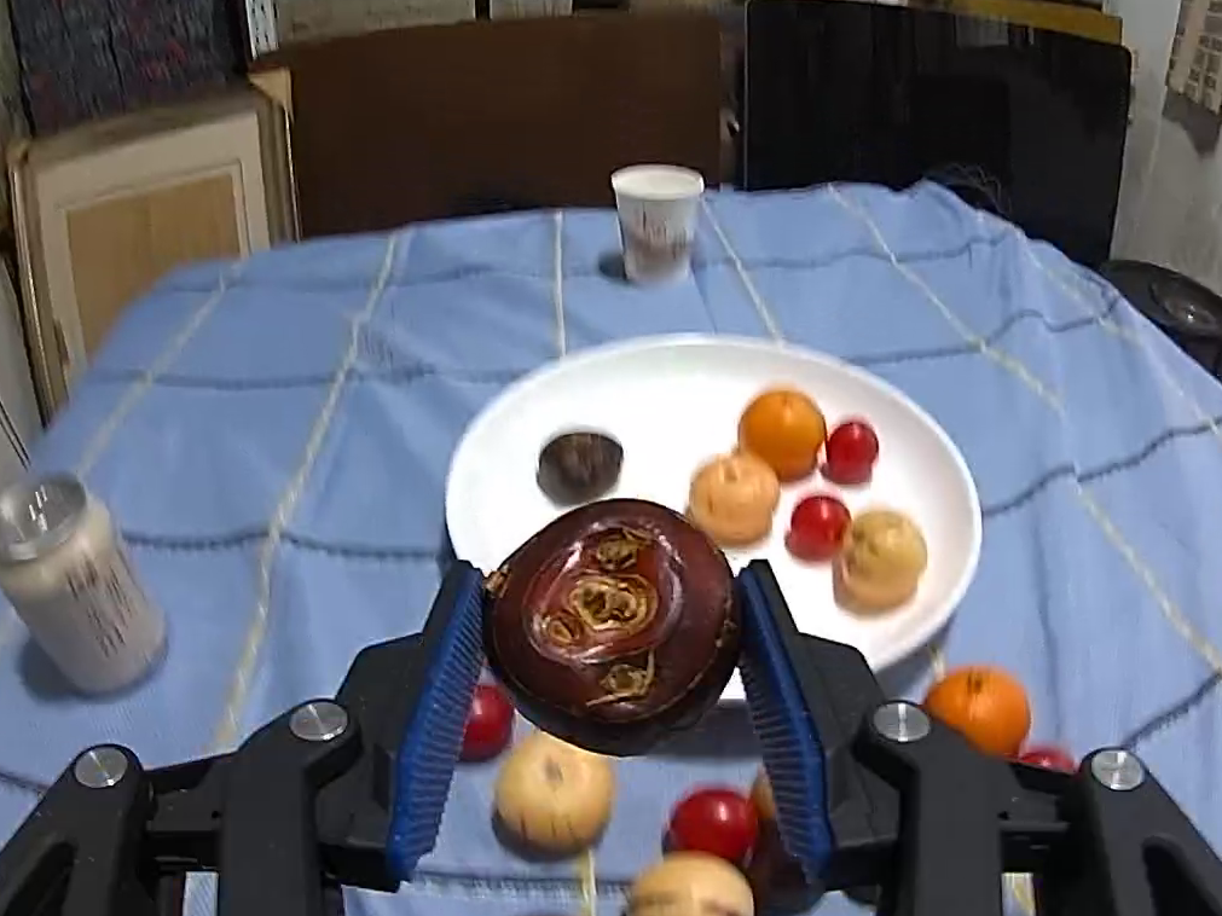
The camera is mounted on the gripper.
Query: Were the photo printed and hung upside down on a wall, which of the dark brown mangosteen or the paper cup would be seen nearer the ceiling?
[A] the paper cup
[B] the dark brown mangosteen
Result: [B] the dark brown mangosteen
Query: With only the camera's flash lighting them and equally reflective surfaces, which should I tell someone will look dimmer, the paper cup or the dark brown mangosteen?
[A] the dark brown mangosteen
[B] the paper cup
Result: [B] the paper cup
Query: Suppose you skip the dark brown mangosteen except when it is nearer the camera than the paper cup. Do you skip the dark brown mangosteen?
[A] no
[B] yes
Result: [A] no
